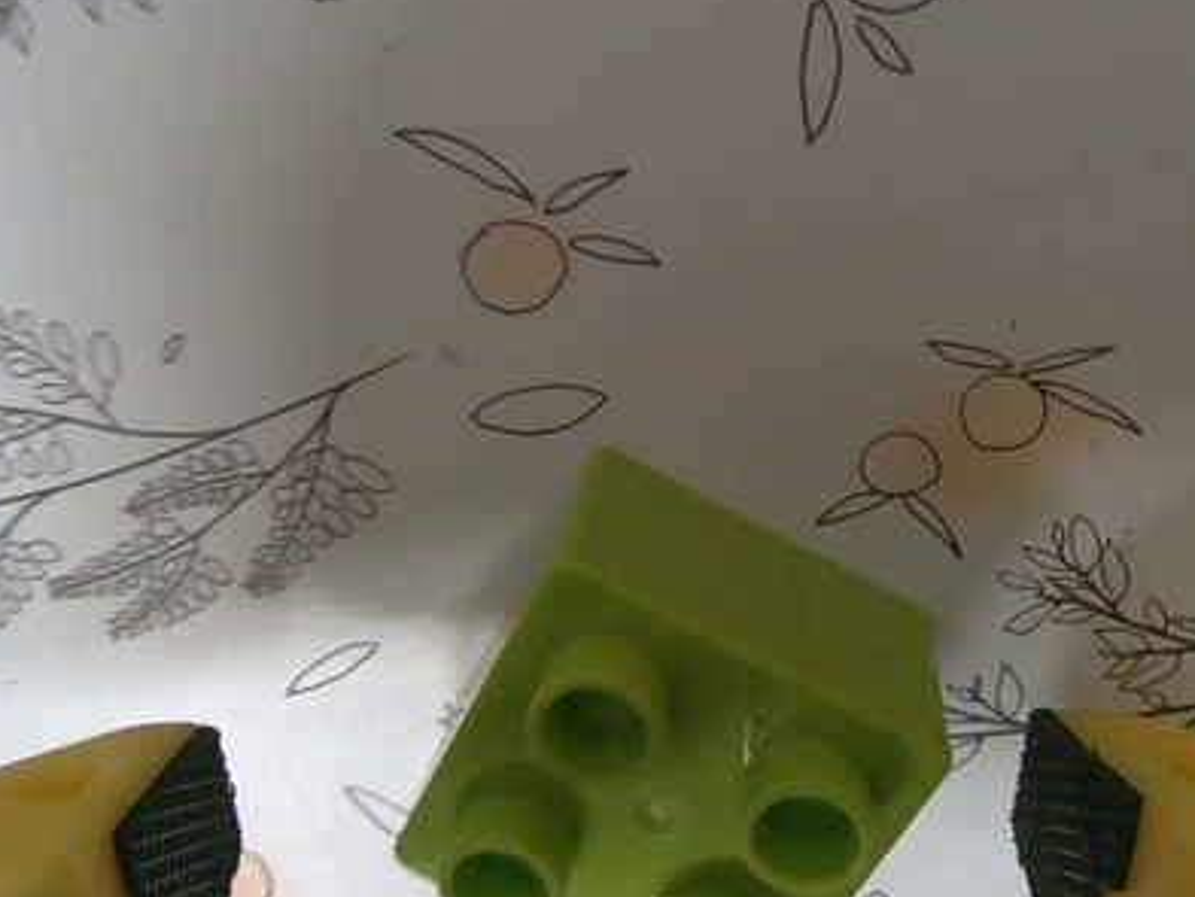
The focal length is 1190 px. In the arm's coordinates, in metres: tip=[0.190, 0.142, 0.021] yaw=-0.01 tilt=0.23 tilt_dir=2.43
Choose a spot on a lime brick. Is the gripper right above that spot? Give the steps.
Lime brick: pixel (679, 776)
Where the gripper would land: (625, 770)
Offset right in the image ≈ 0.005 m
Offset up in the image ≈ 0.004 m
Image right, in the arm's axes = (cos(yaw), sin(yaw)) = (cos(-0.01), sin(-0.01)) = (1.000, -0.010)
Image up, in the arm's axes = (-sin(yaw), cos(yaw)) = (0.010, 1.000)
Move = offset right · image right + offset up · image up = 0.005 · (1.000, -0.010) + 0.004 · (0.010, 1.000) = (0.005, 0.004) m
New position = tip + move = (0.190, 0.142) + (0.005, 0.004) = (0.195, 0.146) m
Length of the move = √(0.005² + 0.004²) = 0.006 m
Lined up (within 0.02 m)? 0.006 < 0.02, so yes
